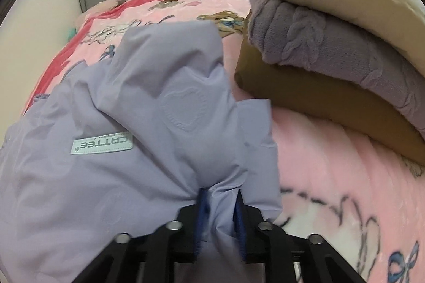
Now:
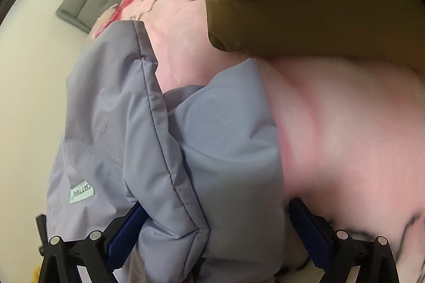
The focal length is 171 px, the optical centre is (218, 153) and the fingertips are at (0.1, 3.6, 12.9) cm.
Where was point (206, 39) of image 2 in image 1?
[232, 72]
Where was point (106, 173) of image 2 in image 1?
[160, 132]
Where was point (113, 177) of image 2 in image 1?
[166, 139]
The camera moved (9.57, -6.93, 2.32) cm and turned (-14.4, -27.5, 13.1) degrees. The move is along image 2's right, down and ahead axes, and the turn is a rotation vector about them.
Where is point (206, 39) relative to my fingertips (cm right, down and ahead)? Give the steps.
In image 1: (232, 72)
Lens distortion: large, but it mostly cancels out here
Corrected for the turn = (232, 72) rotated by (14.4, 27.5, -13.1) degrees = (304, -23)
Disparity in x = 304 - 206 = 98 px
Pixels from centre = 304 - 218 = 86 px
Depth = (focal length * move right - pixels from centre * move ahead) / disparity = (171 * 9.57 - 86 * 2.32) / 98 = (1636.47 - 199.52) / 98 = 1436.95 / 98 = 14.7 cm
Right of the camera ≈ -1.2 cm
Down from the camera ≈ -11.8 cm
From the fingertips = (right, down, depth) - fingertips = (-1.2, -11.8, 14.7) - (0.1, 3.6, 12.9) = (-1.3, -15.4, 1.8) cm
Is that point where the fingertips would close? no
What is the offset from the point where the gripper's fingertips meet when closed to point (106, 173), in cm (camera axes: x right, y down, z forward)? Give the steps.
In image 1: (160, 132)
Lens distortion: too large to triangulate
Estimated depth ≈ 11.8 cm
Right of the camera ≈ -9.2 cm
Down from the camera ≈ 1.6 cm
From the fingertips = (right, down, depth) - fingertips = (-9.2, 1.6, 11.8) - (0.1, 3.6, 12.9) = (-9.3, -2.0, -1.1) cm
Is that point where the fingertips would close? no
